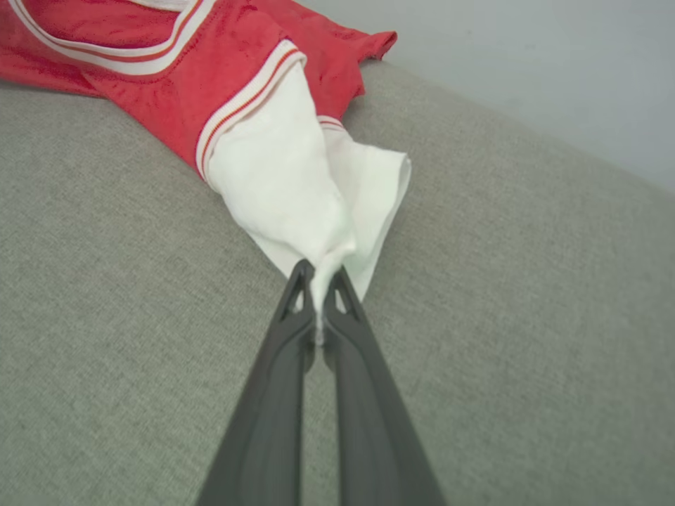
### is the camera less than 30 centimetres away from pixel (271, 131)
yes

### Find the distance between pixel (484, 175) and the camera. Measure in centimeters. Write numbers in words.
twenty-four centimetres

### Can you tell me whether pixel (214, 109) or pixel (583, 44) is closer to the camera?
pixel (214, 109)

